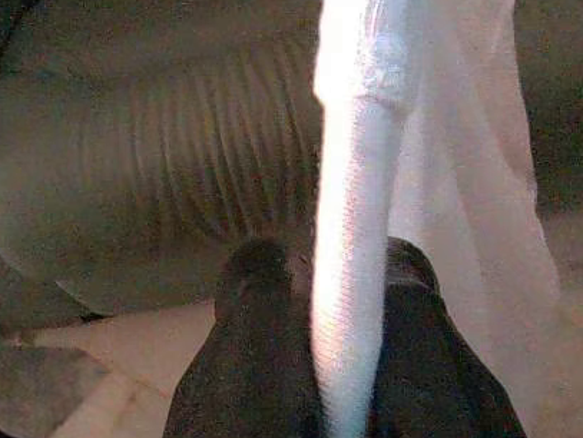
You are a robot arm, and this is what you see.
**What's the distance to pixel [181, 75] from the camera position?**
About 67.1cm from the camera.

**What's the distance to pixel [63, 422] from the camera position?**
About 82.9cm from the camera.

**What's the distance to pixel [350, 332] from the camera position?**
About 6.2cm from the camera.

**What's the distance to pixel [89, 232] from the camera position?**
About 63.7cm from the camera.

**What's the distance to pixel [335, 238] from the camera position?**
About 6.4cm from the camera.

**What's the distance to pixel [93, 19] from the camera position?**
About 82.3cm from the camera.

